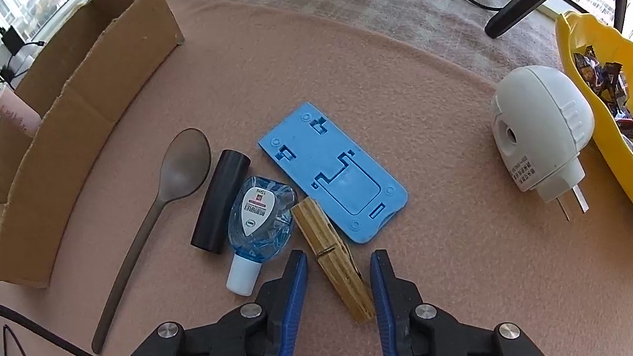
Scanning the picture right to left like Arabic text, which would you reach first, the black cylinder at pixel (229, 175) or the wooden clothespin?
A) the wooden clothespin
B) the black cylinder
A
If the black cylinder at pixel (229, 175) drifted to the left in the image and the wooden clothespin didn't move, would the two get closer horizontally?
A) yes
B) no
B
